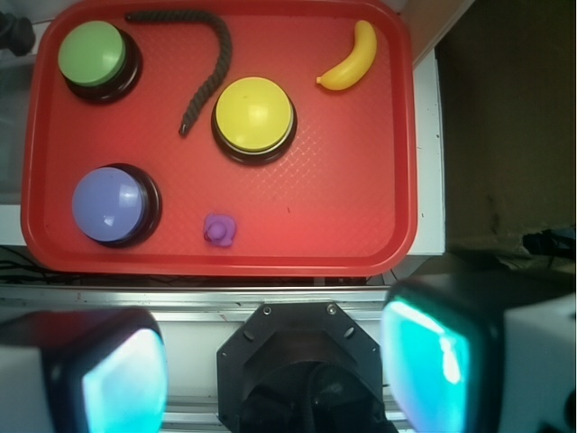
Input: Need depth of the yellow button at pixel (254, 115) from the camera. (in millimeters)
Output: 282 mm.
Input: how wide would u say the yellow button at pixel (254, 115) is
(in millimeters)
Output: 73 mm.
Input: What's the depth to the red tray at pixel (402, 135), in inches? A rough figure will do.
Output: 13 in.
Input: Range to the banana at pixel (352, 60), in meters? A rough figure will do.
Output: 0.31 m.
